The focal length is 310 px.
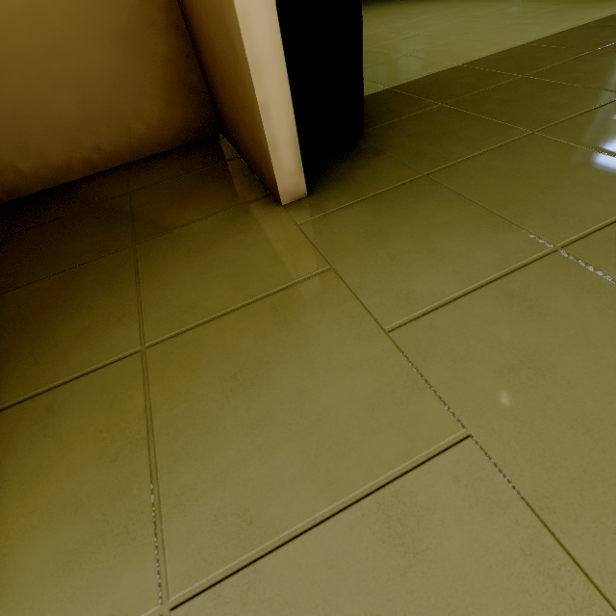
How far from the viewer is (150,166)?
154cm

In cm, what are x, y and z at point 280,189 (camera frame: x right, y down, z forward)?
(-9, -41, 106)

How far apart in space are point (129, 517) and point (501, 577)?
559 mm

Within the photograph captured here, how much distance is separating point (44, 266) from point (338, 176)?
1098 mm

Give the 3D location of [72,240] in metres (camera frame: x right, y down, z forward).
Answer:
(-0.89, -0.26, 1.17)

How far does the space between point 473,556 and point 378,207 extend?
0.88m

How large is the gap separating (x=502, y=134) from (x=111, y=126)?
1763 millimetres

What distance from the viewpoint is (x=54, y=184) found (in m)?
1.56

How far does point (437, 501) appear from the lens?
1.51 ft

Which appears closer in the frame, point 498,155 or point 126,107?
point 498,155

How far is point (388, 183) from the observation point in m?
1.09

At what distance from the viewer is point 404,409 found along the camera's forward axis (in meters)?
0.56

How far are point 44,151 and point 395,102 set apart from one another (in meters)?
1.75

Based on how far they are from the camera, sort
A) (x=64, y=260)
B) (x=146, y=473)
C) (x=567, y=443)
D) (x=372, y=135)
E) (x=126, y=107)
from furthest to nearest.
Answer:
1. (x=126, y=107)
2. (x=372, y=135)
3. (x=64, y=260)
4. (x=146, y=473)
5. (x=567, y=443)

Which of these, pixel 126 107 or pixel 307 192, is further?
pixel 126 107

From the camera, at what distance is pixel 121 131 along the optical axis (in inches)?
60.6

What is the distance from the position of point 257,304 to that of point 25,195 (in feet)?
5.21

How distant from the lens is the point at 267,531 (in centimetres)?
47

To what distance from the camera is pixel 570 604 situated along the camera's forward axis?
0.37 m

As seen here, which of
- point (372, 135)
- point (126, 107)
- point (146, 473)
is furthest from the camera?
point (126, 107)

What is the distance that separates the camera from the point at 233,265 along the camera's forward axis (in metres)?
0.92

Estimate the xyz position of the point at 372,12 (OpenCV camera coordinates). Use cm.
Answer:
(79, -366, 382)

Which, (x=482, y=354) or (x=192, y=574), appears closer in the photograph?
(x=192, y=574)
